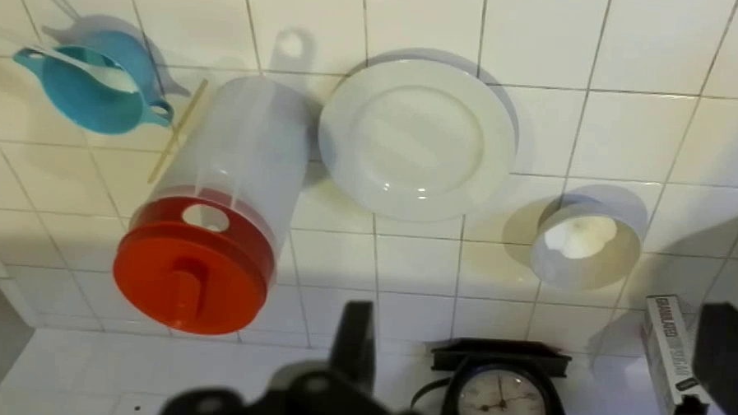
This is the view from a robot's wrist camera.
the plate - width: 0.211m
camera depth of the plate: 0.645m
